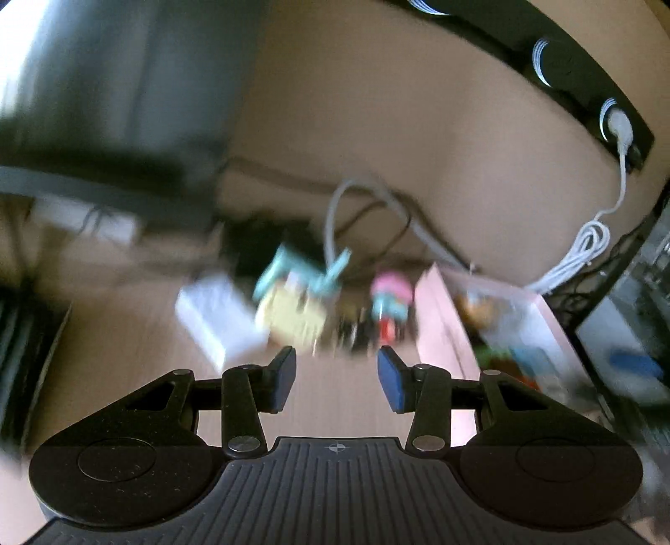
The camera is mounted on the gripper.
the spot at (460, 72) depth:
26.3 cm.
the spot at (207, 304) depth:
26.5 cm.
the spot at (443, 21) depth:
22.5 cm.
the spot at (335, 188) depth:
35.0 cm.
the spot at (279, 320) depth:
28.0 cm.
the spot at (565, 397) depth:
27.2 cm.
